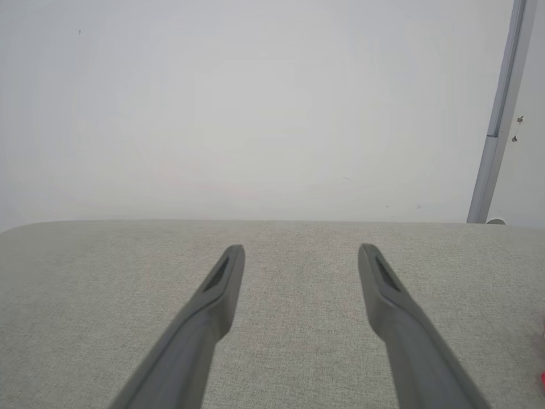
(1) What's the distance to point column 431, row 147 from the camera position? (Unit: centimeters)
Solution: Estimated at 52.1 cm.
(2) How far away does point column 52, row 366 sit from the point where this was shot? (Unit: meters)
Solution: Roughly 0.263 m.
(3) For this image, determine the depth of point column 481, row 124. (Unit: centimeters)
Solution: 48.5 cm or so.
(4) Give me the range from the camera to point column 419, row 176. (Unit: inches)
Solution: Somewhere near 21.6 in.
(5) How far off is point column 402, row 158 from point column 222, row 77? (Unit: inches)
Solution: The distance is about 15.0 in.
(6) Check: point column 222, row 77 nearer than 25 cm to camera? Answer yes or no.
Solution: No
